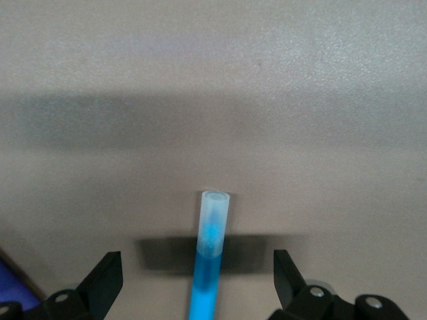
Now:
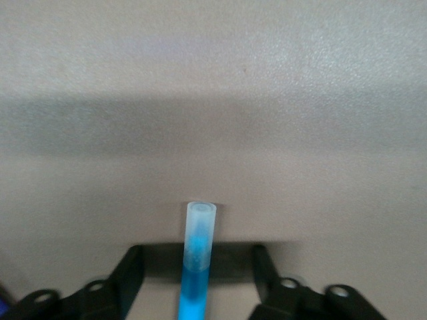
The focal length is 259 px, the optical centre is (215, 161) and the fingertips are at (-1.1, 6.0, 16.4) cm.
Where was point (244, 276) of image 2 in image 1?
[254, 266]
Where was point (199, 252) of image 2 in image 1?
[213, 239]
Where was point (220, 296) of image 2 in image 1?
[230, 287]
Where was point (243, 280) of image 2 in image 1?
[253, 271]
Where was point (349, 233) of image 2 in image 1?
[356, 223]
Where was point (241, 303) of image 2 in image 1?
[251, 294]
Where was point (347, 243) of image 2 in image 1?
[354, 232]
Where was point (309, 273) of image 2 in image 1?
[317, 261]
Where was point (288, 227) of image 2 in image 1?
[298, 216]
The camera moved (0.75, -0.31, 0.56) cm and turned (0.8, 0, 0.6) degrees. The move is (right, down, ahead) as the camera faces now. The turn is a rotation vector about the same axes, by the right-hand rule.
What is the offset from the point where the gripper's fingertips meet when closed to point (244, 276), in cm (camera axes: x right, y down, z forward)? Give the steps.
In image 1: (254, 266)
Lens distortion: small
With the camera's turn undone = (254, 266) rotated by (-0.8, 0, -0.6) degrees = (255, 270)
Parallax in x = 255 - 244 = 11 px
Pixels from centre = 255 - 215 = 40 px
Depth = (focal length * move right - pixels from centre * move ahead) / parallax = (259 * 0.75 - 40 * 0.56) / 11 = (194.25 - 22.4) / 11 = 171.85 / 11 = 15.6 cm
Right of the camera = (x - centre x) * depth / focal length = (244 - 215) * 15.6 / 259 = 1.7 cm
Down from the camera = (y - centre y) * depth / focal length = (276 - 161) * 15.6 / 259 = 6.9 cm
Offset = (right, down, depth) - fingertips = (1.7, 6.9, 15.6) - (-1.1, 6.0, 16.4) = (2.8, 0.9, -0.8) cm
If I closed now, would that point be between the fingertips? maybe
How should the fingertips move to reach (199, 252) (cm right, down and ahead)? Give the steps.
In image 1: (213, 239)
Lens distortion: small
With the camera's turn undone = (213, 239) rotated by (-0.8, 0, -0.6) degrees = (214, 243)
Parallax in x = 214 - 199 = 15 px
Pixels from centre = 214 - 215 = -1 px
Depth = (focal length * move right - pixels from centre * move ahead) / parallax = (259 * 0.75 - (-1) * 0.56) / 15 = (194.25 - (-0.56)) / 15 = 194.81 / 15 = 13.0 cm
Right of the camera = (x - centre x) * depth / focal length = (199 - 215) * 13.0 / 259 = -0.8 cm
Down from the camera = (y - centre y) * depth / focal length = (252 - 161) * 13.0 / 259 = 4.6 cm
Offset = (right, down, depth) - fingertips = (-0.8, 4.6, 13.0) - (-1.1, 6.0, 16.4) = (0.3, -1.4, -3.4) cm
If I closed now, would that point be between the fingertips? maybe
